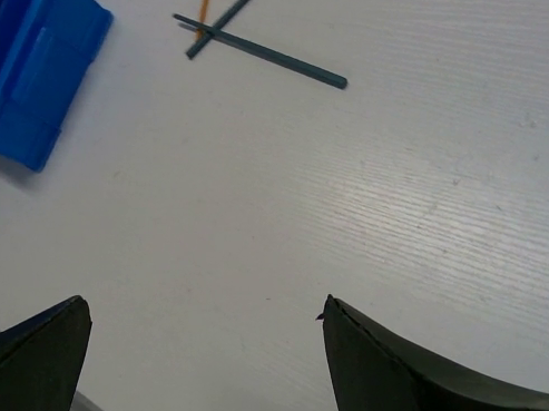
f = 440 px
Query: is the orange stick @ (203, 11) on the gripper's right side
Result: No.
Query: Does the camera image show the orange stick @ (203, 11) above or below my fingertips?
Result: Above.
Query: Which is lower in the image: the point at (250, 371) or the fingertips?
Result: The point at (250, 371).
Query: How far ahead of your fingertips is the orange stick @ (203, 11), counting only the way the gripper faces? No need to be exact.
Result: 36 cm.
